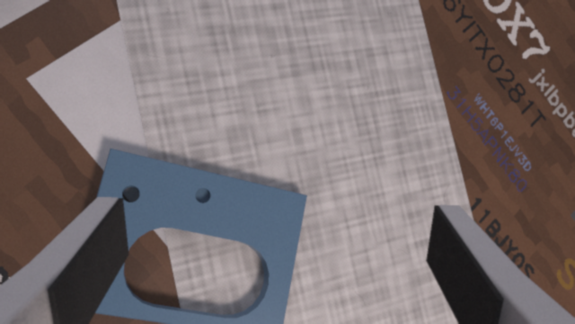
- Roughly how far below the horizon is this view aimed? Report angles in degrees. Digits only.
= 70
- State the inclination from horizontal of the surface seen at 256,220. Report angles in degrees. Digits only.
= 0
